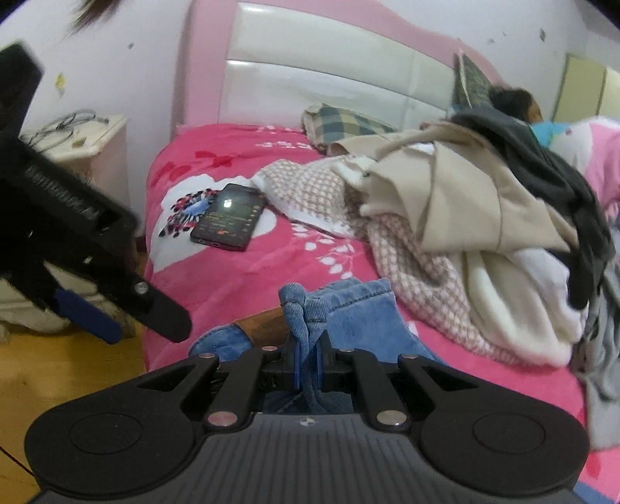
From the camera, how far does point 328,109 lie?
0.702m

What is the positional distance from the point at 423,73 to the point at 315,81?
16.08 inches

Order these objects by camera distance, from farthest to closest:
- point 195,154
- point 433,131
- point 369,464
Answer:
point 195,154, point 433,131, point 369,464

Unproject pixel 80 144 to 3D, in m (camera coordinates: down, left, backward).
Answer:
(-0.207, 0.399, -0.370)

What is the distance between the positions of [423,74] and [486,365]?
92.7cm

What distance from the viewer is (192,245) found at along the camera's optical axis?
328mm

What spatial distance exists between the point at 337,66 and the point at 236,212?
605 millimetres

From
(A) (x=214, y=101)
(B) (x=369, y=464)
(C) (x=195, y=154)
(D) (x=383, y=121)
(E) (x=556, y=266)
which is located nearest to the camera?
(B) (x=369, y=464)

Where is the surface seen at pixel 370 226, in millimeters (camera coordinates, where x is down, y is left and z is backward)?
(-45, -85, -372)

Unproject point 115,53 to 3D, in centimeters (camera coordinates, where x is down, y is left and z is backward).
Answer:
(-55.7, 51.1, -50.1)

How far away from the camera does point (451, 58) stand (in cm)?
78.3

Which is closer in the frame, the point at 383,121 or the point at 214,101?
the point at 214,101

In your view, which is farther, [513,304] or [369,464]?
[513,304]

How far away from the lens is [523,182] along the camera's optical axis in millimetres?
275

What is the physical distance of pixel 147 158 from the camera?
711 mm

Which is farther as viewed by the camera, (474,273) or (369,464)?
(474,273)

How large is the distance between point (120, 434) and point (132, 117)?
851 mm

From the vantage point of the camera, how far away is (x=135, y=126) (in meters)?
0.646

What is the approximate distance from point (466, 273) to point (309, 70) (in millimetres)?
673

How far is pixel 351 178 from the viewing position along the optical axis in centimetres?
41.5

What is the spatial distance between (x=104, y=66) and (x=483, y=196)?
901 mm

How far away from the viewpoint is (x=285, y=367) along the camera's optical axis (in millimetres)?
89

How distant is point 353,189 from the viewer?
1.361 feet
